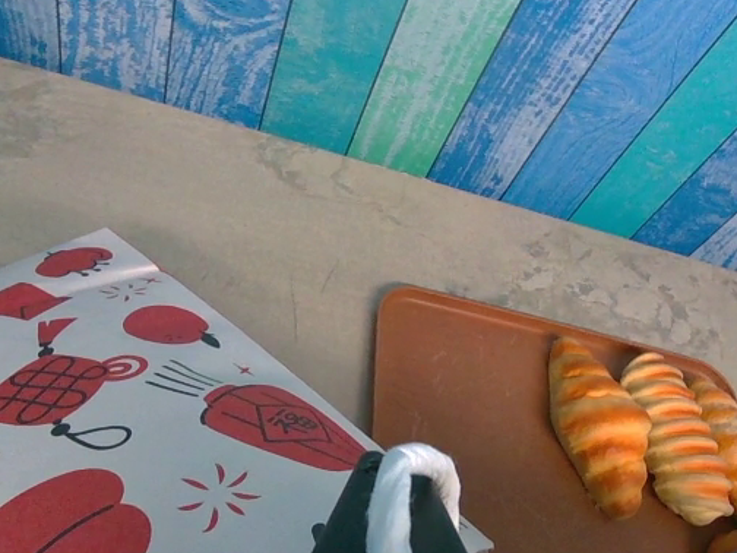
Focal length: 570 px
> Guess how far the spot at pixel (731, 231) is from the lens.
(A) 312.7 cm
(B) 70.5 cm
(C) 148.5 cm
(D) 33.5 cm
(B) 70.5 cm
> Guess how far the spot at pixel (572, 455) is from the lens.
(A) 44.4 cm
(B) 79.1 cm
(A) 44.4 cm
> Guess how far the spot at pixel (41, 183) is from the lens.
(A) 45.1 cm
(B) 29.1 cm
(A) 45.1 cm
> Guess how far the spot at pixel (341, 148) is from the lens.
(A) 14.2 cm
(B) 29.5 cm
(C) 6.8 cm
(D) 61.5 cm
(D) 61.5 cm
> Guess how far the spot at pixel (709, 195) is from the lens.
(A) 66.0 cm
(B) 116.3 cm
(C) 204.9 cm
(A) 66.0 cm
